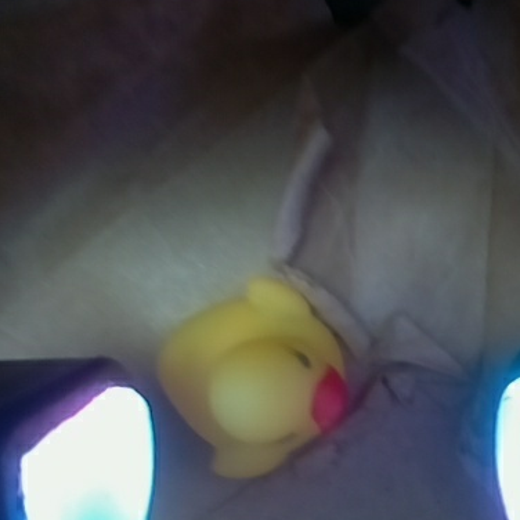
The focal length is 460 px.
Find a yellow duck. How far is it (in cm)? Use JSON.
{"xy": [251, 371], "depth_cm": 8.8}
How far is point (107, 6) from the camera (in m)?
0.087
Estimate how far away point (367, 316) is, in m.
0.096
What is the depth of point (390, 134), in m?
0.099
